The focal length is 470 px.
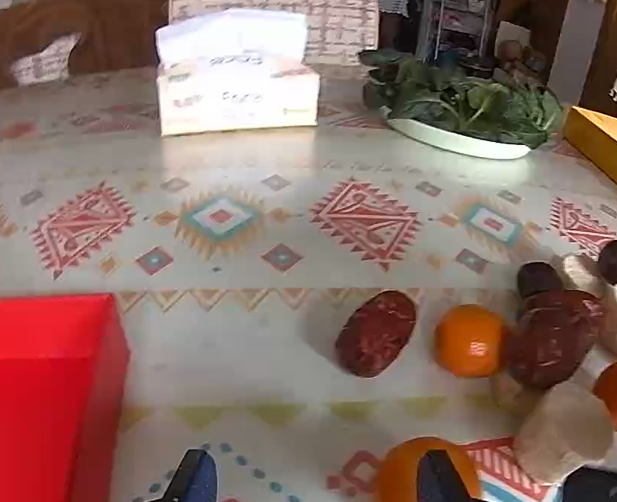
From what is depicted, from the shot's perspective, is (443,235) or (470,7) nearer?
(443,235)

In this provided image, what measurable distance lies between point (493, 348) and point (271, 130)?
0.297 metres

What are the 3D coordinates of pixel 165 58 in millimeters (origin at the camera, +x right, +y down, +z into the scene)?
(-123, -173, 373)

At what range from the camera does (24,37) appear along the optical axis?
708 millimetres

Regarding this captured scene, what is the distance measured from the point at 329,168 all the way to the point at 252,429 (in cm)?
23.2

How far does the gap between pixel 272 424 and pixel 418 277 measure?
0.405 feet

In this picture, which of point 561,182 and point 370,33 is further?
point 370,33

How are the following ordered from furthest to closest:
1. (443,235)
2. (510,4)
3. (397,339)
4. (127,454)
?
1. (510,4)
2. (443,235)
3. (397,339)
4. (127,454)

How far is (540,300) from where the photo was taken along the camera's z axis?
0.208m

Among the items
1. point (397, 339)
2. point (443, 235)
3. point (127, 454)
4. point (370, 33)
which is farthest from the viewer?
point (370, 33)

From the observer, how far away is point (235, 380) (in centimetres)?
18.7

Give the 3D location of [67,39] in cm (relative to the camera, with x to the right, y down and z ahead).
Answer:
(-44.3, -41.7, 73.3)

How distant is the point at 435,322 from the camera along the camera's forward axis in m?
0.225

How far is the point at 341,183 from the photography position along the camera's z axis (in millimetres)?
335

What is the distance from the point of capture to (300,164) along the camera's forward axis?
14.05 inches

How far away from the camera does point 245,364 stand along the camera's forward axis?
7.63 inches

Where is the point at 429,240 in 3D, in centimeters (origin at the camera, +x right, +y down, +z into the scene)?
(7.5, -0.8, 28.4)

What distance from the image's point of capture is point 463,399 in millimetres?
186

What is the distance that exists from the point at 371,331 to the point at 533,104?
365mm

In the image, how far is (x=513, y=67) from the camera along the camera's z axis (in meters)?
3.182

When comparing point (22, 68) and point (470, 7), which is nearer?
point (22, 68)

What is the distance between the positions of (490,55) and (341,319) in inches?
158.47

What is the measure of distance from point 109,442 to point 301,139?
1.009ft
